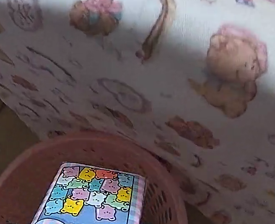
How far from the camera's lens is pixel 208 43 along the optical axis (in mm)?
91

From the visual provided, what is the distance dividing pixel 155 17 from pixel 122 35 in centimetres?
1.5

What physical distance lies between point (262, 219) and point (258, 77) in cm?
19.3

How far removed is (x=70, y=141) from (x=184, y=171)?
135 mm

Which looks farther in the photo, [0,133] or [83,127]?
[0,133]

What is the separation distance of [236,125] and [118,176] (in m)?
0.068

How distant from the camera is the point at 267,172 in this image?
0.431 feet

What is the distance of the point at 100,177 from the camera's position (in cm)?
13.3

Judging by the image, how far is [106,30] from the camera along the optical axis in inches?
4.00

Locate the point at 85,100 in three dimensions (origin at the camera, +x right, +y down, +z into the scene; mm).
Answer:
(-39, -9, 196)

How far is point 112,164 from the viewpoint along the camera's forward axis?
335 millimetres

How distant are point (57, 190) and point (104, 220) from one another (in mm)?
30

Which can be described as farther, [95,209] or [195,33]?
[95,209]

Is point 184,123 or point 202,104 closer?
point 202,104

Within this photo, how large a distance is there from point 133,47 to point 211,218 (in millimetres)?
260

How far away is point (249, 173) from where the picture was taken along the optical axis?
148 mm

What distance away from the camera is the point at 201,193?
291 mm

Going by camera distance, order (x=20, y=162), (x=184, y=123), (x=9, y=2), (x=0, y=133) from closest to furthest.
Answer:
(x=9, y=2) < (x=184, y=123) < (x=20, y=162) < (x=0, y=133)

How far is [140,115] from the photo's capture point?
163mm

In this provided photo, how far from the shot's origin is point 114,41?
103 mm

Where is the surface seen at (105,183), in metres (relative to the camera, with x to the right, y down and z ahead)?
(-0.016, 0.037, 0.129)

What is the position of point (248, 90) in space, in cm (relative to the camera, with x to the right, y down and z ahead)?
(4.1, -0.9, 9.0)

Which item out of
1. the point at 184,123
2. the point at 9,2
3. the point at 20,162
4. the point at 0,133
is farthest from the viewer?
the point at 0,133
